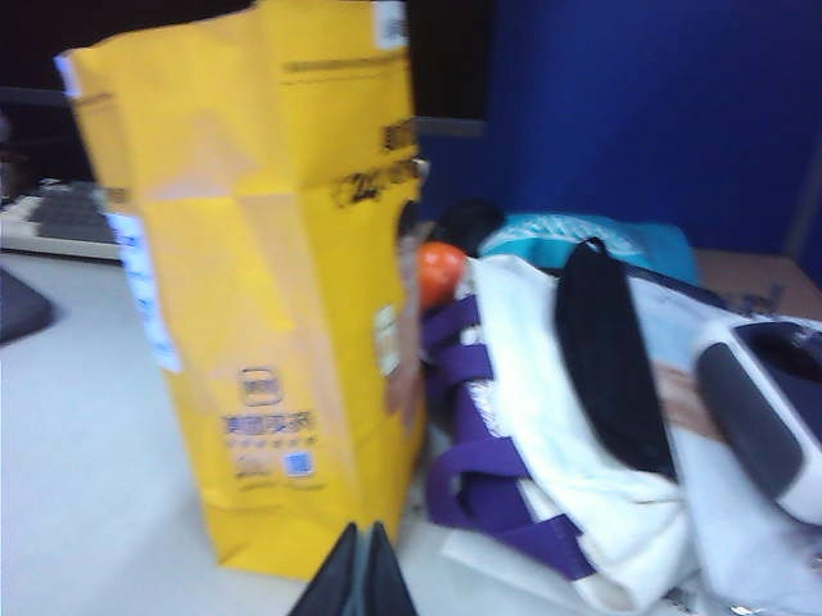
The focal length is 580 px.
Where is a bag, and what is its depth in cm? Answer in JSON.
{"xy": [249, 135], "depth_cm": 23.2}
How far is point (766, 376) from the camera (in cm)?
33.8
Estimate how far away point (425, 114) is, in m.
0.566
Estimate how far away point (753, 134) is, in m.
0.641
